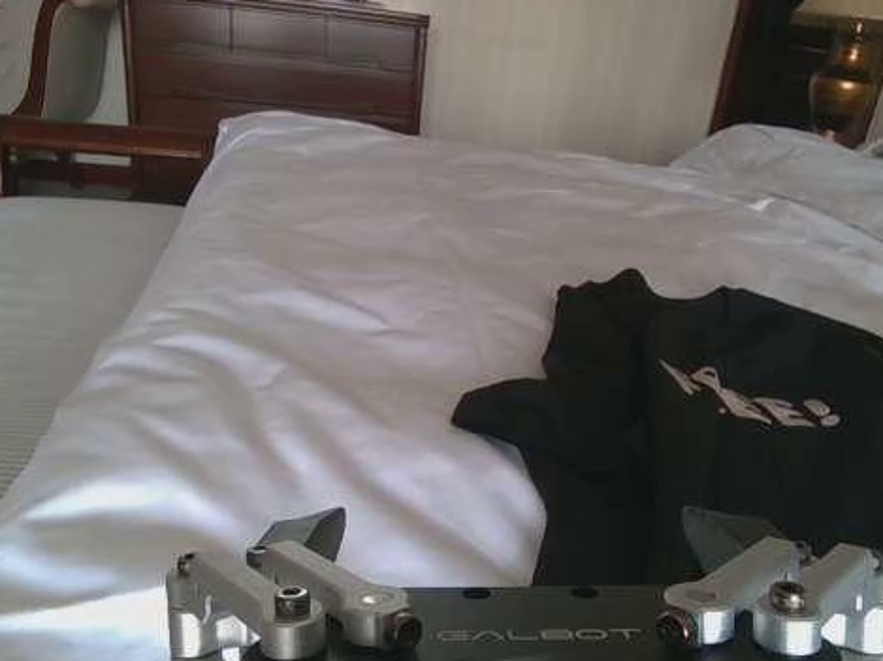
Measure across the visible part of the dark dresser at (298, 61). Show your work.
True size ≈ 114.9 cm
Edges: (125, 52), (424, 68)
Size in pixels = √((424 − 125)² + (68 − 52)²) = 299 px
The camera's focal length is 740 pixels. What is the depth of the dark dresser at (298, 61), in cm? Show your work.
Distance from the camera = focal length × true size ÷ size in pixels = 740 × 114.9 ÷ 299 = 284.4 cm
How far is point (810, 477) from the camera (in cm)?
49.4
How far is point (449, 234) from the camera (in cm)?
90.7
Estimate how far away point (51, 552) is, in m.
0.354
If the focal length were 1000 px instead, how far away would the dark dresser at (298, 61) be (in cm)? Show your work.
Distance from the camera = focal length × true size ÷ size in pixels = 1000 × 114.9 ÷ 299 = 384.3 cm
